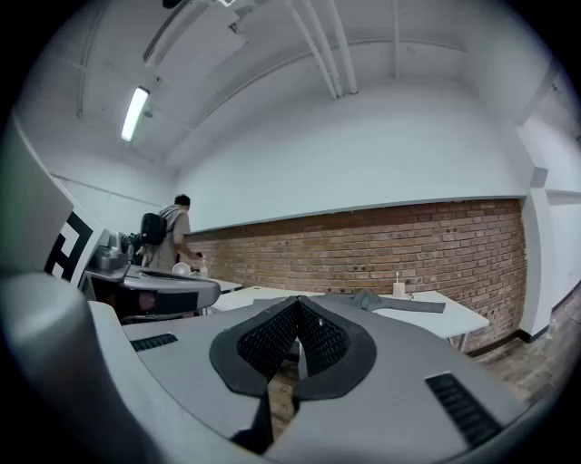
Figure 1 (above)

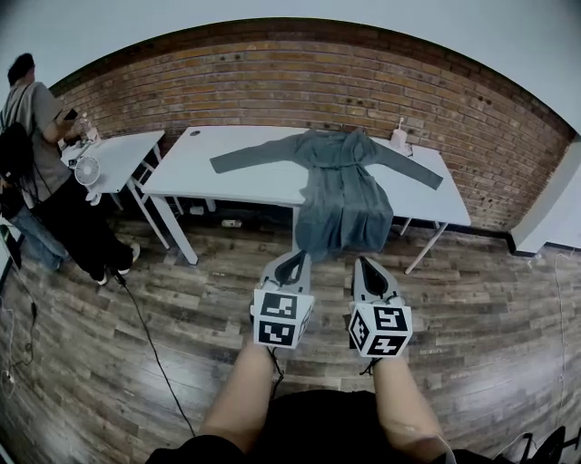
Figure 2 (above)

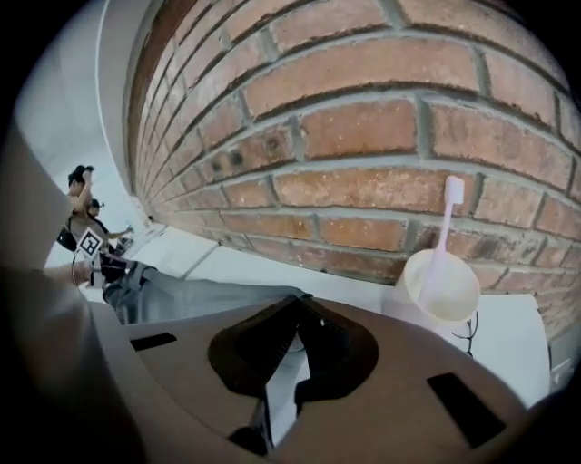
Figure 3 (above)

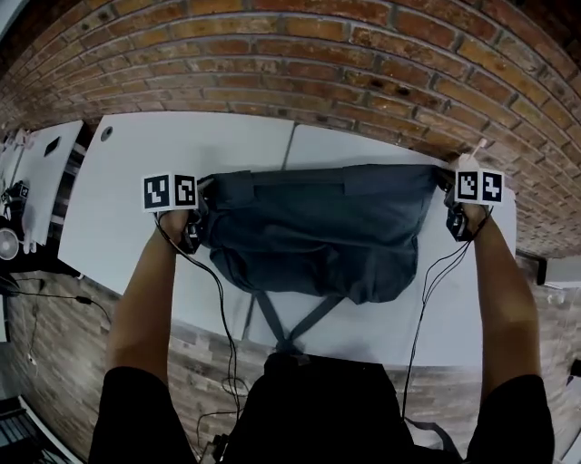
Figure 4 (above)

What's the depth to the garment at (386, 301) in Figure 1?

Maybe 74.7 cm.

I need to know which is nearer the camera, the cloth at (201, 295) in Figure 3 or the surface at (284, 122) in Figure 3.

That would be the surface at (284, 122) in Figure 3.

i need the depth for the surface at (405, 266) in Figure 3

11.3 cm.

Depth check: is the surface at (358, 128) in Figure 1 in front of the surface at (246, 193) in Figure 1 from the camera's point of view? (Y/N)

Y

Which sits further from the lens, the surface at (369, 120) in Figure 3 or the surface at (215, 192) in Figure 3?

Farther: the surface at (215, 192) in Figure 3

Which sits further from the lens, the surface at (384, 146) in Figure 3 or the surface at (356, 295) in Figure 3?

The surface at (356, 295) in Figure 3 is further away.

